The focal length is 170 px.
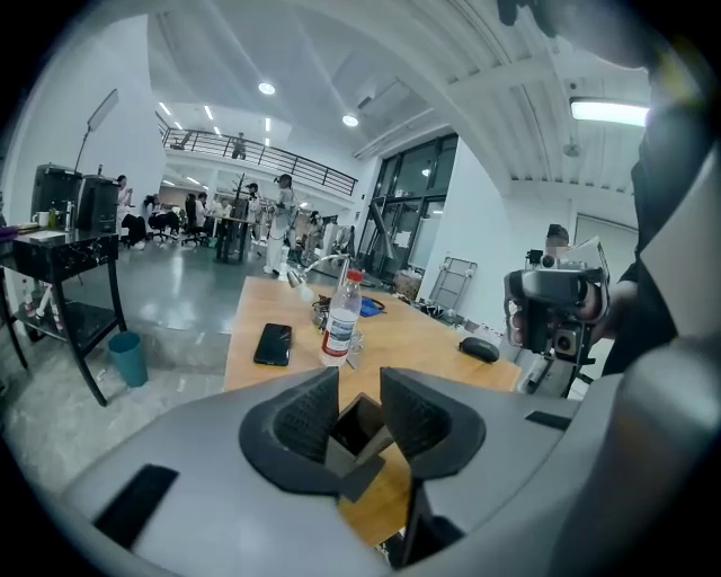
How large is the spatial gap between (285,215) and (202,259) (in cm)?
171.0

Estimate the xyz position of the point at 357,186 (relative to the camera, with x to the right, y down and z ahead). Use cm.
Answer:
(-9.7, -378.7, 584.9)

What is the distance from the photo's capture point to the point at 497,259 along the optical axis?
2.290m

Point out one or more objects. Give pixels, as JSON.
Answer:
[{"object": "holder", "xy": [361, 434]}]

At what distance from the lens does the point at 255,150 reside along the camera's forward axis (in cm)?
403.0

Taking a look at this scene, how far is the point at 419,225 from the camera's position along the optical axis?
13.484 feet

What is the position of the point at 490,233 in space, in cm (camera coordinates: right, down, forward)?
(220.6, -90.3, 240.1)

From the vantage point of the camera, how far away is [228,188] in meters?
4.031

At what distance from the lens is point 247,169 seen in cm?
412.4

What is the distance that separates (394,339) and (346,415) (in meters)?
0.439

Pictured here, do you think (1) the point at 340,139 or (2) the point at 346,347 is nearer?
(2) the point at 346,347

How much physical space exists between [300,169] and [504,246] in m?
6.061

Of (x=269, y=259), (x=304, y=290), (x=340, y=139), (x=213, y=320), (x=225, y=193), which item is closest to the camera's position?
(x=304, y=290)

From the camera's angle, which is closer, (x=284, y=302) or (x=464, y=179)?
(x=284, y=302)

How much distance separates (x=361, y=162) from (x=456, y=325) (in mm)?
6289

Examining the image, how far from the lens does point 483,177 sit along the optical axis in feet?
8.065

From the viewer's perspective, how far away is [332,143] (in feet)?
16.137

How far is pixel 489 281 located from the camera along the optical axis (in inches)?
93.07
